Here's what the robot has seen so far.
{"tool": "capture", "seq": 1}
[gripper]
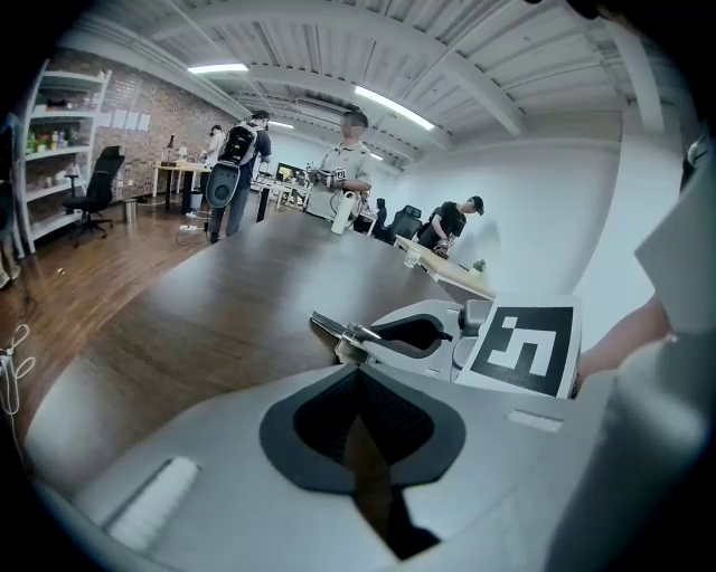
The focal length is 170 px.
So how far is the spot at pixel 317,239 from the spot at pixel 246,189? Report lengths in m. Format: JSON {"result_m": 1.70}
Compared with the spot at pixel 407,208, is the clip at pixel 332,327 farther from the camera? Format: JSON {"result": false}
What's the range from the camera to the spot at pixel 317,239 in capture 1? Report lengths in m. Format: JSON {"result_m": 0.61}
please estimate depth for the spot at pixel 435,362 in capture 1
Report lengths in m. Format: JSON {"result_m": 0.13}
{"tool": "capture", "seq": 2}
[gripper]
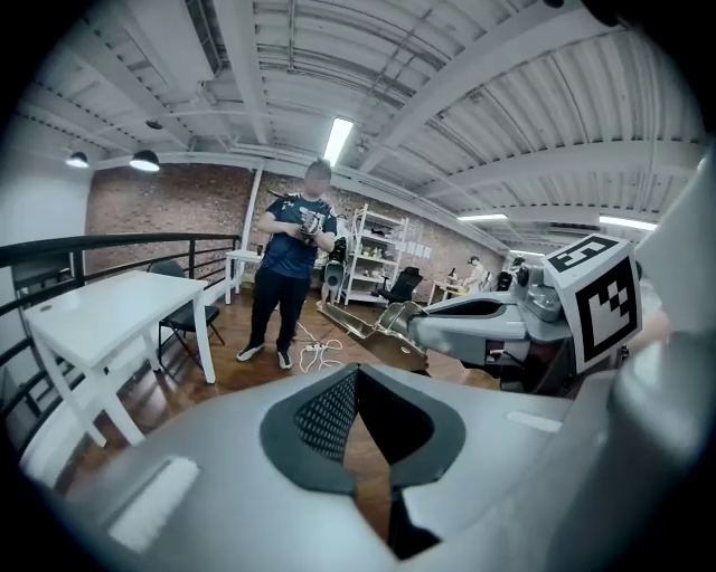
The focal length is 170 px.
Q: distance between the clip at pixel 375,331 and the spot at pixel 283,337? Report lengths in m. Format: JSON {"result_m": 1.43}
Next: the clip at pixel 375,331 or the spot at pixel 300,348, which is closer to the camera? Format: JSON {"result": "clip at pixel 375,331"}
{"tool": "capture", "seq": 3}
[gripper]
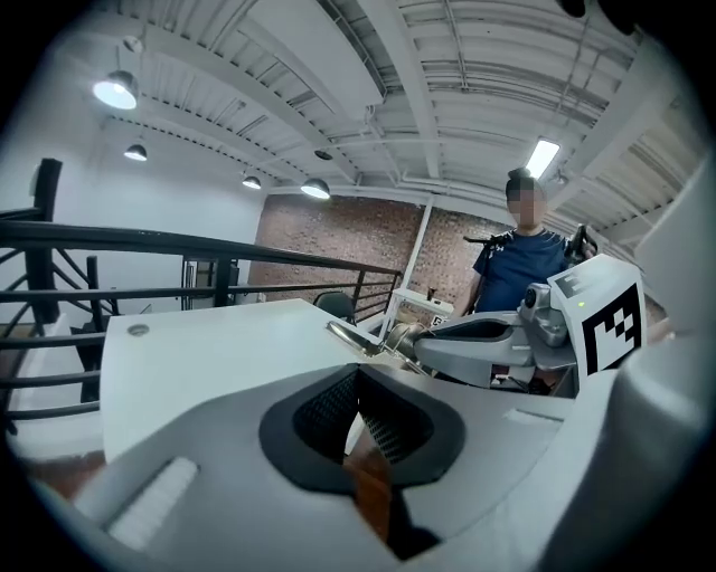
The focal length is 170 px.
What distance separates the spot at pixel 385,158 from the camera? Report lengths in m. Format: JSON {"result_m": 2.59}
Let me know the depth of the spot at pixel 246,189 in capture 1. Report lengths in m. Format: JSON {"result_m": 1.54}
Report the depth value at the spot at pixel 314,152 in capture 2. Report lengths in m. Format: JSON {"result_m": 3.03}
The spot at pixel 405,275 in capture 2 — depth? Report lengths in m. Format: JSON {"result_m": 3.46}
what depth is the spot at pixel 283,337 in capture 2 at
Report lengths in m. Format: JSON {"result_m": 1.35}
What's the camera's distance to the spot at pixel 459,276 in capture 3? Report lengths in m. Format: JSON {"result_m": 2.87}
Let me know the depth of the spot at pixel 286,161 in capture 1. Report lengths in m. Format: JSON {"result_m": 4.78}
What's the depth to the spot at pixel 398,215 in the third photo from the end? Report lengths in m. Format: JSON {"result_m": 3.25}
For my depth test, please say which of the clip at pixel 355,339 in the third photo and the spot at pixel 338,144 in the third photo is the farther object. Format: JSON {"result": "spot at pixel 338,144 in the third photo"}
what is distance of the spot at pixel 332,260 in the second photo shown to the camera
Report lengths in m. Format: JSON {"result_m": 2.79}
